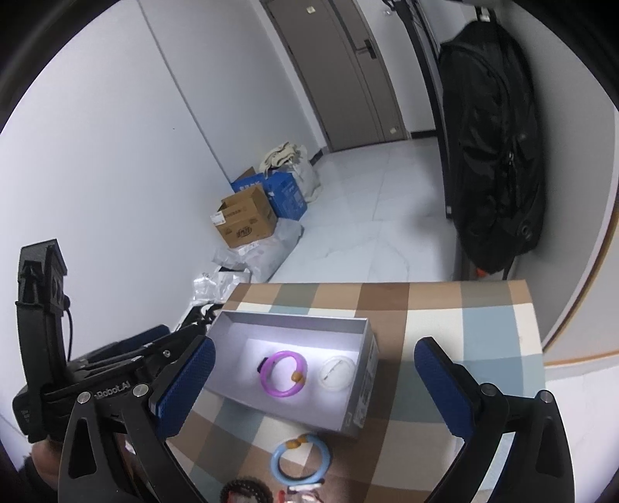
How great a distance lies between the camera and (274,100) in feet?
5.257

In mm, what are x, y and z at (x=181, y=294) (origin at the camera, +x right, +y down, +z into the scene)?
(-637, 120, 996)

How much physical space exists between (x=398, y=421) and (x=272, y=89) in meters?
2.207

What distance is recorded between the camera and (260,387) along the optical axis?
0.240 meters

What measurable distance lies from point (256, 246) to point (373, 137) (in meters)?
1.746

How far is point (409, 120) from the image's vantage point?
1.791 m

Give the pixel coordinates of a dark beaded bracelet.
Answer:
(246, 490)

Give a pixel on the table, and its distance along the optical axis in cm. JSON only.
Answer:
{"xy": [503, 310], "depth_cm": 19.3}

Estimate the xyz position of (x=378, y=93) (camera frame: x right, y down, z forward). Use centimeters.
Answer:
(57.5, -161.0, 169.6)

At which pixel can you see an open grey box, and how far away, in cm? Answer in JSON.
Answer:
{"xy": [366, 402], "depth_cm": 18.2}

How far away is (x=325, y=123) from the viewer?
2.100 metres

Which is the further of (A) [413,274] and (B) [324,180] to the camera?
(B) [324,180]

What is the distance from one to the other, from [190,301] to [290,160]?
963mm

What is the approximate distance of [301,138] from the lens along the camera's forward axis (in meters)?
1.975

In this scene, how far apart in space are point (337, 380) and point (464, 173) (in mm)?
350

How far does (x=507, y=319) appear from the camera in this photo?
0.184 metres

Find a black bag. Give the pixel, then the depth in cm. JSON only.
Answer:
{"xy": [491, 155], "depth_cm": 23.7}

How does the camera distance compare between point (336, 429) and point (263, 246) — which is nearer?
point (336, 429)

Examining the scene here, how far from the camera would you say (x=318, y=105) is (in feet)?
6.480

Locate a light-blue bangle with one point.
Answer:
[301, 459]

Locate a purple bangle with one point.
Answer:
[283,372]

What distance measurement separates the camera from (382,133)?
1992 millimetres

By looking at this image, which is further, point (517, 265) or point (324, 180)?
point (324, 180)
